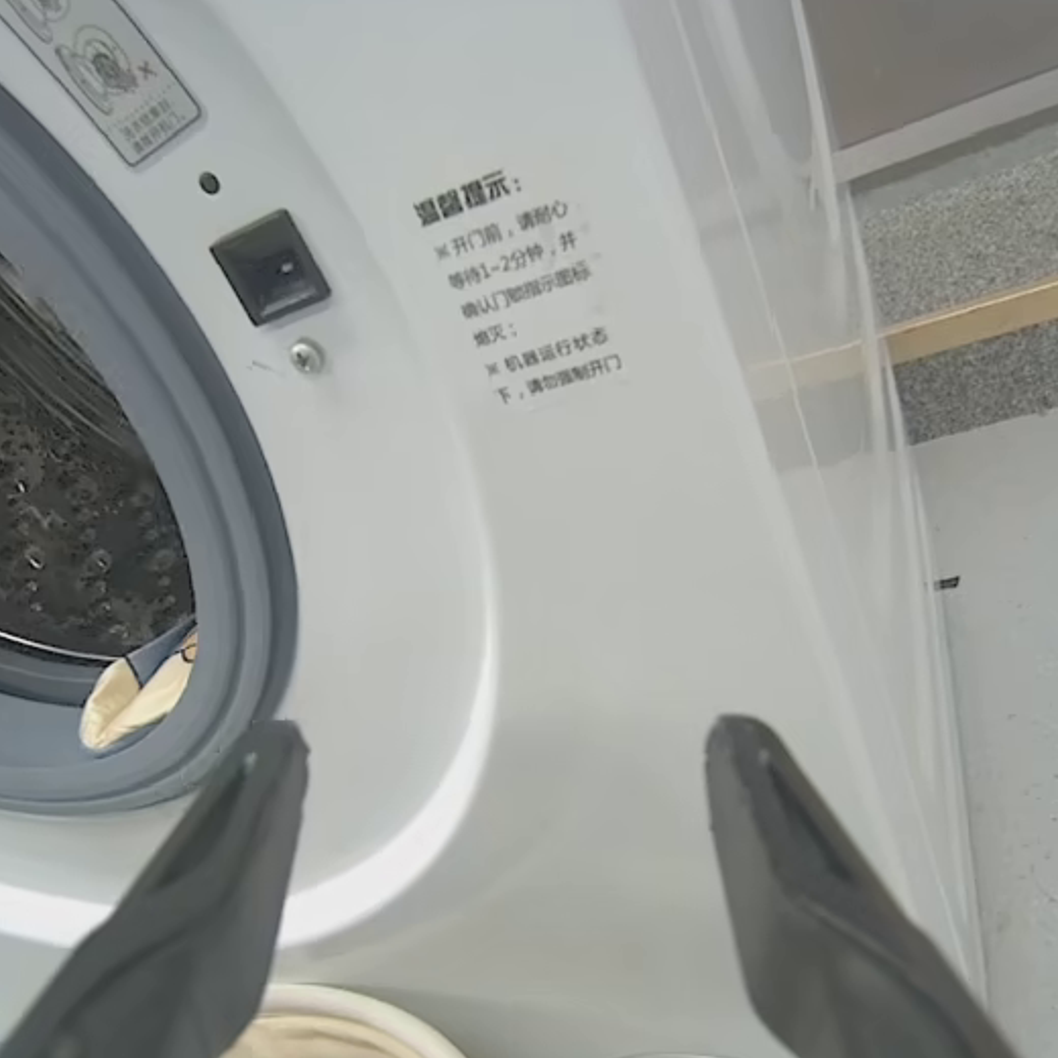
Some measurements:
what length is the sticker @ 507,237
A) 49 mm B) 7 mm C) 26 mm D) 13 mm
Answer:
A
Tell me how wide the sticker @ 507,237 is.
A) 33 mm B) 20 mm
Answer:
A
